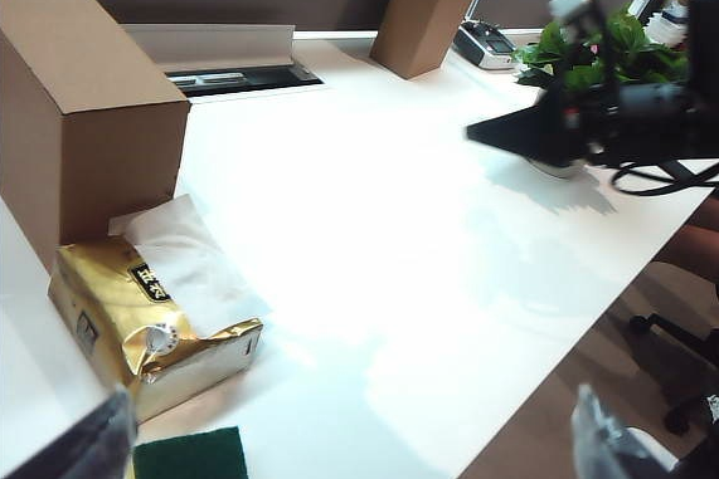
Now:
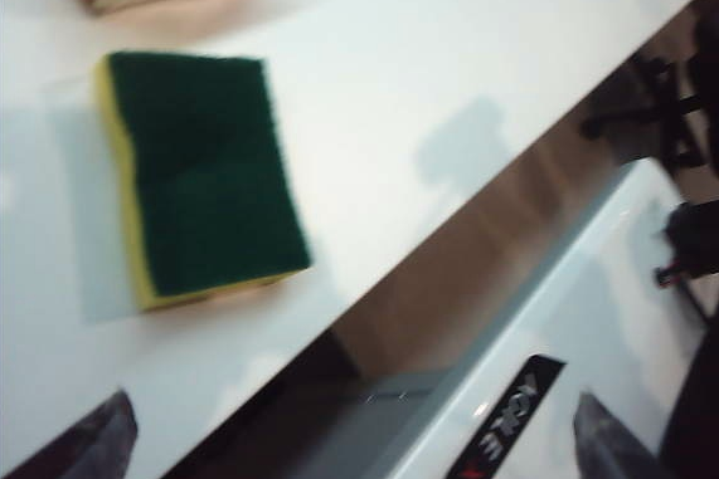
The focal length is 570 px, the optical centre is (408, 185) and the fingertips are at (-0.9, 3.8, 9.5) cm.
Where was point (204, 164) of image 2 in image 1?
out of view
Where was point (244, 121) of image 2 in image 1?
[225, 473]
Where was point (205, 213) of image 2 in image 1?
out of view
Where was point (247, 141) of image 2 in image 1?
out of view
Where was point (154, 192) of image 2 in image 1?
out of view
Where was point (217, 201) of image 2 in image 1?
out of view
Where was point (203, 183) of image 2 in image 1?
out of view
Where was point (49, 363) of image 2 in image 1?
out of view
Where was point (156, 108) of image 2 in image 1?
[161, 477]
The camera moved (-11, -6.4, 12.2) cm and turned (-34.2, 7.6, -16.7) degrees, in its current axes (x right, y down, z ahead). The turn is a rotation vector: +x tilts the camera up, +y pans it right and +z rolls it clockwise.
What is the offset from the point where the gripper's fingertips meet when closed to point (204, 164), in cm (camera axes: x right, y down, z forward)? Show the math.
Match in image 1: out of view, so can't triangulate
Depth by eye: about 24.2 cm
Right of the camera = (x - centre x) * depth / focal length = (204 - 408) * 24.2 / 570 = -8.7 cm
Down from the camera = (y - centre y) * depth / focal length = (164 - 185) * 24.2 / 570 = -0.9 cm
Offset = (right, down, depth) - fingertips = (-8.7, -0.9, 24.2) - (-0.9, 3.8, 9.5) = (-7.8, -4.7, 14.7) cm
Between the fingers? no
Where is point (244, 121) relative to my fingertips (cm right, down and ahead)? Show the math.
Match in image 1: (225, 473)
Lens distortion: small
With the camera's turn undone = (225, 473) rotated by (34.2, -7.6, 16.7) degrees = (130, 47)
Parallax in x = 130 - 244 = -114 px
Pixels from centre = 130 - 408 = -278 px
Depth = (focal length * move right - pixels from centre * move ahead) / parallax = (570 * (-11) - (-278) * 12.2) / (-114) = (-6270 - (-3391.6)) / (-114) = -2878.4 / (-114) = 25.2 cm
Right of the camera = (x - centre x) * depth / focal length = (244 - 408) * 25.2 / 570 = -7.3 cm
Down from the camera = (y - centre y) * depth / focal length = (121 - 185) * 25.2 / 570 = -2.8 cm
Offset = (right, down, depth) - fingertips = (-7.3, -2.8, 25.2) - (-0.9, 3.8, 9.5) = (-6.4, -6.6, 15.7) cm
Between the fingers? no
